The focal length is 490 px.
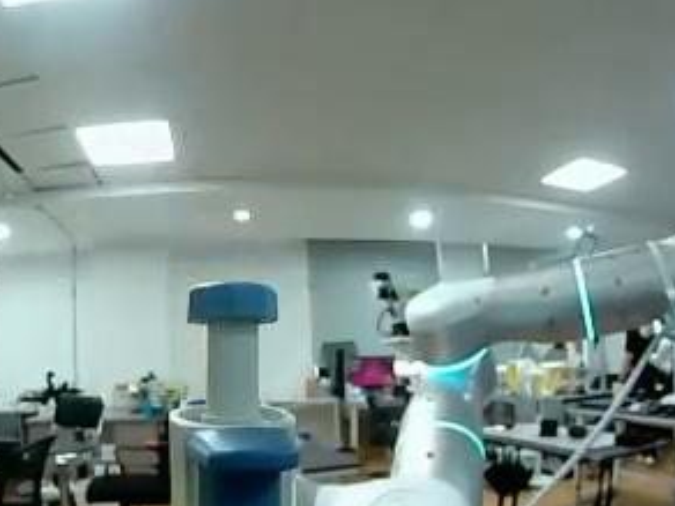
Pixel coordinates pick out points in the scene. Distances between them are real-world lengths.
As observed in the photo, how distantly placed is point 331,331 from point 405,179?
2071 mm

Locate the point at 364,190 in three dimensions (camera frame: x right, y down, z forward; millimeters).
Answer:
(241, -544, 4263)

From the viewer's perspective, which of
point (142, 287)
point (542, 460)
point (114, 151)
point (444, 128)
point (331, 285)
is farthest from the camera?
point (331, 285)

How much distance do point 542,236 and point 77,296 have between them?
5.66m

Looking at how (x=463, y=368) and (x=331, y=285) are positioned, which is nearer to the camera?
(x=463, y=368)

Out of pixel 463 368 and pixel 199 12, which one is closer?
pixel 463 368

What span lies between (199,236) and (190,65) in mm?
3142

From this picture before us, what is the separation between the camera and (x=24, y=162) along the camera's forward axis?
2.95m

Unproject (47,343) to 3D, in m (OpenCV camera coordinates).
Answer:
(-3.055, 0.878, 4.487)

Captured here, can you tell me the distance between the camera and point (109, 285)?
4.86m

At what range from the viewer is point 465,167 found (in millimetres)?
4050

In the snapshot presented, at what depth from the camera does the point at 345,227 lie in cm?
542.0

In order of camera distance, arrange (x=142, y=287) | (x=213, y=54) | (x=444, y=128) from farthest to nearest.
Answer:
(x=142, y=287), (x=444, y=128), (x=213, y=54)

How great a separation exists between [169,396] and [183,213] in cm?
170.4

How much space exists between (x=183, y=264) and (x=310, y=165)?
214.4 cm

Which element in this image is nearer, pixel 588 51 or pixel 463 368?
pixel 463 368

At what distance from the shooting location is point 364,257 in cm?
588.1

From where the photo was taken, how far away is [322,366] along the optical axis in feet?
17.57

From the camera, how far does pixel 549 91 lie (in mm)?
2749

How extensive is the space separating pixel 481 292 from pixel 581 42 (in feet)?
7.60

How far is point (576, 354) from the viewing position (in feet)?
14.99

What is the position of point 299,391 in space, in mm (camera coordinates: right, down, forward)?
(-402, 1521, 5240)

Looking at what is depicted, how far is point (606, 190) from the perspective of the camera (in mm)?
4515
